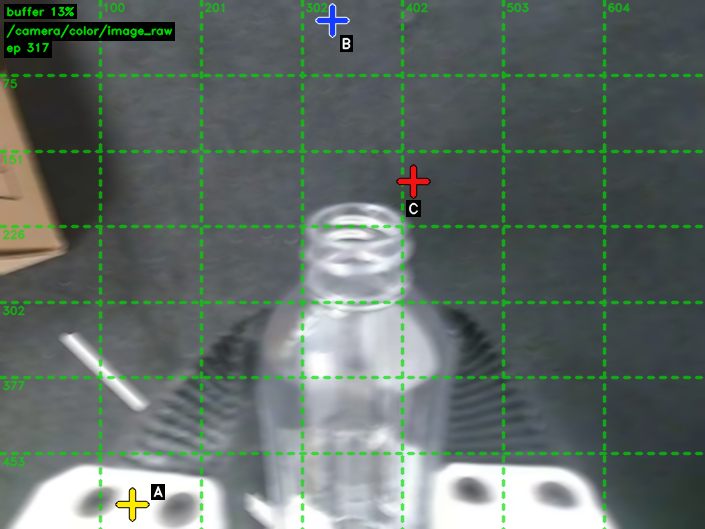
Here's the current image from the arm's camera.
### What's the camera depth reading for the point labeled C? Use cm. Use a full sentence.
The distance between the lens and the point labeled C is 17.6 cm.

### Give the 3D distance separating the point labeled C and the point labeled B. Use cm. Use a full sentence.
The segment joining the point labeled C and the point labeled B has a length of 6.3 cm.

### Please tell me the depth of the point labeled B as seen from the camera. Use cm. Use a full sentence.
The camera is separated from the point labeled B by 17.6 cm.

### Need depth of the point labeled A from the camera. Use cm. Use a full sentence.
Looking through the camera, the point labeled A is about 7.4 cm away.

